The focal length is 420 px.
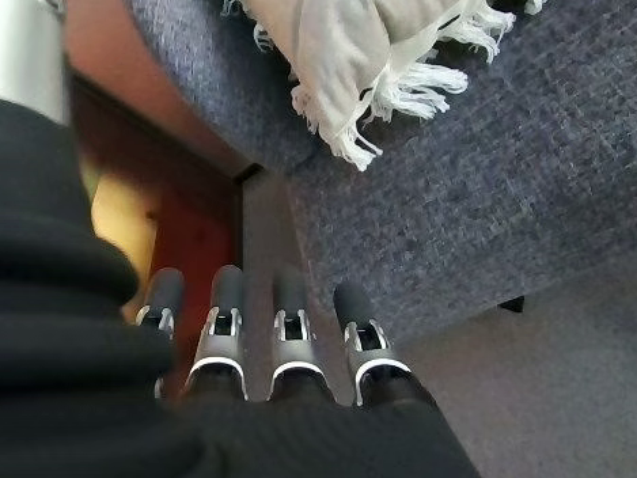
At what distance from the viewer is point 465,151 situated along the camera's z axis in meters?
0.422

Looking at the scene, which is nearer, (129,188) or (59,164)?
(59,164)

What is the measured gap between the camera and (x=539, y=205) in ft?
1.261

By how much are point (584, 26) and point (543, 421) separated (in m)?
0.527

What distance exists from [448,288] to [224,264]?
841 mm

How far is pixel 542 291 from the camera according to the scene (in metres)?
0.761

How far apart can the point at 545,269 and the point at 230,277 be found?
0.381 metres

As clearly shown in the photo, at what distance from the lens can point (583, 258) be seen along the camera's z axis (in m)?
0.462

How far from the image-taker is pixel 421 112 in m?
0.443

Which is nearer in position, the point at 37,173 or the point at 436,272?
the point at 37,173

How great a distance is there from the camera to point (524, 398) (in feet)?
2.371

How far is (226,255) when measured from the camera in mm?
1213

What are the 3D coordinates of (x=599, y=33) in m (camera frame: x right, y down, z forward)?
(0.227, -0.173, 0.394)

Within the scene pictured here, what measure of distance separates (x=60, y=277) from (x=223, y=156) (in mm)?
1321

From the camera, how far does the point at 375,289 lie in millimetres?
440

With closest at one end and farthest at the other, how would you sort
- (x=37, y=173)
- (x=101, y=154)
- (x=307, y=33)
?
(x=37, y=173)
(x=307, y=33)
(x=101, y=154)

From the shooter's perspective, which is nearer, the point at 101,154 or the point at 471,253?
the point at 471,253

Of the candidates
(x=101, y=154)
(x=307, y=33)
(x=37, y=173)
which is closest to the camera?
(x=37, y=173)

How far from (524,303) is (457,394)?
0.178 meters

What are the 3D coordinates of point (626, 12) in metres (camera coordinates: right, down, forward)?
(0.245, -0.186, 0.389)

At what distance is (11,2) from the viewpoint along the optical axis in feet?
0.182

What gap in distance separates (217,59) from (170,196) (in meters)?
0.723

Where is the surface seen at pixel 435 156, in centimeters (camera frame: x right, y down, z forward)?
(10.9, -8.1, 43.8)
